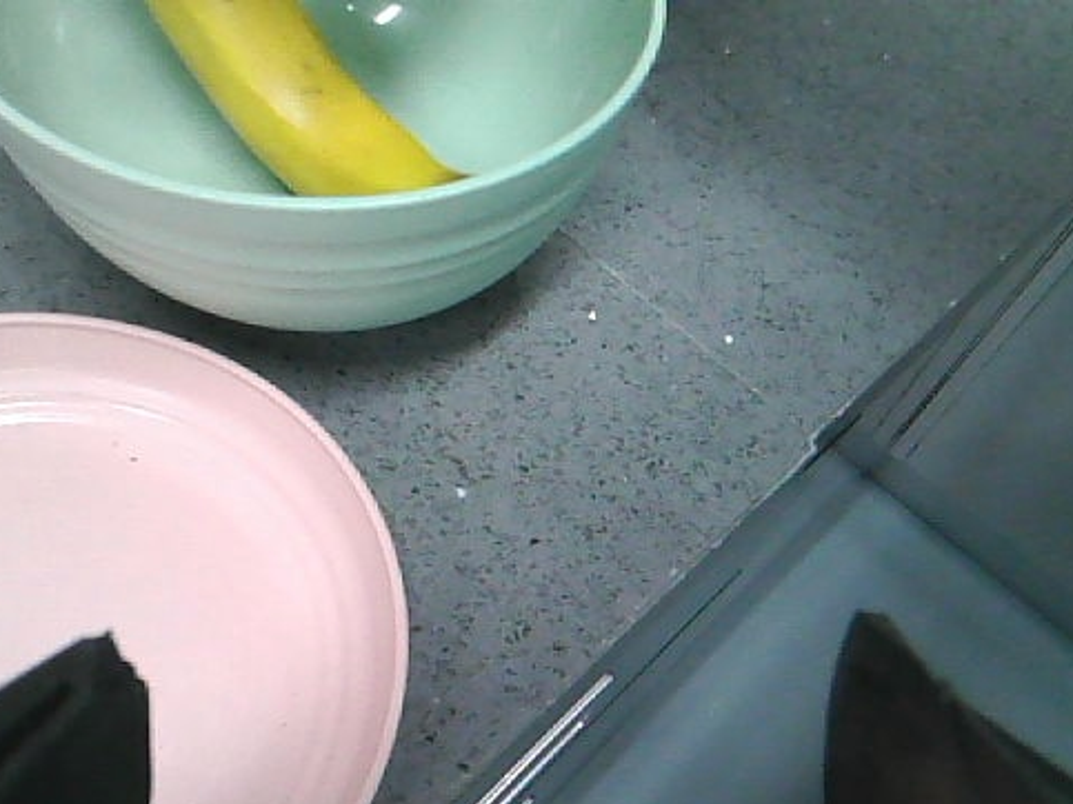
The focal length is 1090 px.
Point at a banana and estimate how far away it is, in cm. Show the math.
Location: (301, 107)
Edges: (247, 144), (334, 61)
Span in the image = √((334 − 247)² + (144 − 61)²) = 120 px
Real span ≈ 3.7 cm
Distance = focal length × real span / span in the image = 1090 × 3.7 / 120 = 33.6 cm
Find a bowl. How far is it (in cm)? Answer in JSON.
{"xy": [321, 234], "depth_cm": 25.6}
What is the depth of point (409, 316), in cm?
30.5
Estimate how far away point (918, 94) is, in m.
0.478
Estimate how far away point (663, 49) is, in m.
0.469
